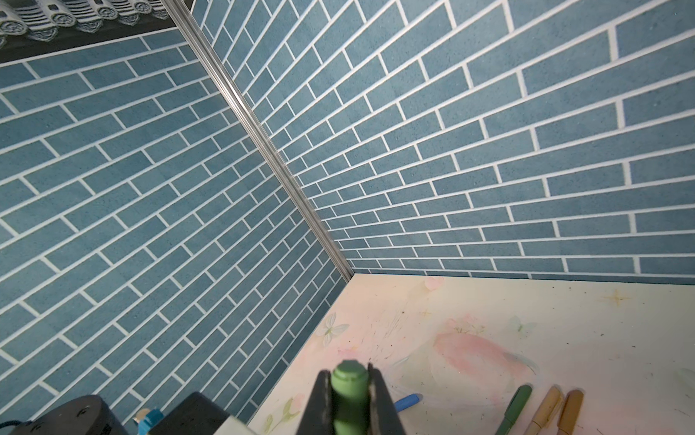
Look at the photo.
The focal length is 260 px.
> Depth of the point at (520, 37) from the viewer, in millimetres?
roughly 361 mm
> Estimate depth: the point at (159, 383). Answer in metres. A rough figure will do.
roughly 0.56 m
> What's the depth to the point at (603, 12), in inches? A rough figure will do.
roughly 12 in
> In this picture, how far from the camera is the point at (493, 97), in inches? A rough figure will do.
roughly 16 in
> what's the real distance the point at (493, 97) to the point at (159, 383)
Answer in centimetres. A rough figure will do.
roughly 84 cm
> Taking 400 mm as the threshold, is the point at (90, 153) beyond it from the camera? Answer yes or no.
yes
